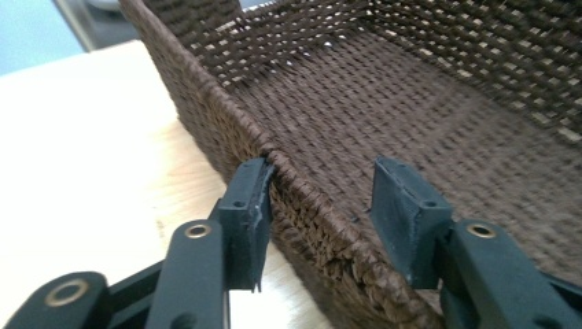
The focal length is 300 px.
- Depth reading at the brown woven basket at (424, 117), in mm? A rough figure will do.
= 268
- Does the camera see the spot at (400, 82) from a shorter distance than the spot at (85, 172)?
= no
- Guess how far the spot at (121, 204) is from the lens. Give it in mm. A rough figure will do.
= 232
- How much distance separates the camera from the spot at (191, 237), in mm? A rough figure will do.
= 67
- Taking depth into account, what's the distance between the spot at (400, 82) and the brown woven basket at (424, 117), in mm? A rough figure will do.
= 50
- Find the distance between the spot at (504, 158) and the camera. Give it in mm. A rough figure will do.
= 237
